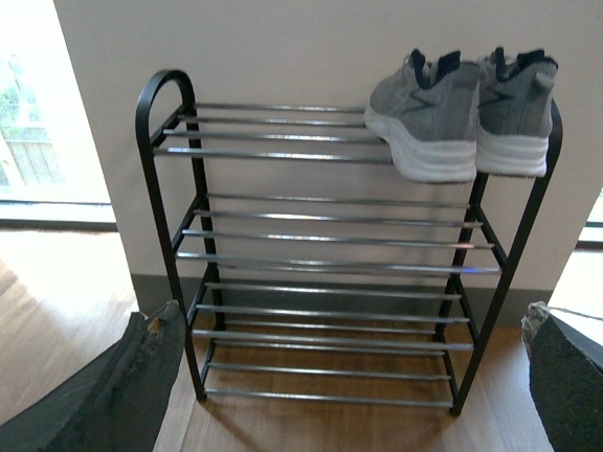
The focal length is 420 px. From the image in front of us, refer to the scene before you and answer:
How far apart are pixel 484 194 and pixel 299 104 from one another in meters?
0.32

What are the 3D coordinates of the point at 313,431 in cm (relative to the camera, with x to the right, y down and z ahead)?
(2.0, 33.1, 66.7)

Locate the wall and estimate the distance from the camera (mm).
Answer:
(324, 35), 485 mm

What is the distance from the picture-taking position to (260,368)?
0.77 m

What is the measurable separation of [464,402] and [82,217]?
3.735 feet

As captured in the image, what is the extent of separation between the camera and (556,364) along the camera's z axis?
8.3cm

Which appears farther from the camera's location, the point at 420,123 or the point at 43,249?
the point at 43,249

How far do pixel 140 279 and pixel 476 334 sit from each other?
1.891ft

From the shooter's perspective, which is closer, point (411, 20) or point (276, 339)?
point (411, 20)

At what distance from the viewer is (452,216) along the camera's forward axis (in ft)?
2.10

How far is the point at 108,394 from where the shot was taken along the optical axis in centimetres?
7.0

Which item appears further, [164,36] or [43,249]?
[43,249]

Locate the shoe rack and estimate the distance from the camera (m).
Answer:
(164,218), 0.456 m

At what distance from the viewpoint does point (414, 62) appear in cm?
37.6

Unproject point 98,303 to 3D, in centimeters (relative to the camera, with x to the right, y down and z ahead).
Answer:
(-51.0, 19.7, 105.8)

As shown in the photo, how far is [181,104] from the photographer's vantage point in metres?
0.53

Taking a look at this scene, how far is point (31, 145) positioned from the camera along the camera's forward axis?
48.00 inches

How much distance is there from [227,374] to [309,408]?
0.552 feet

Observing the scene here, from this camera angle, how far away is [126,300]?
1066mm
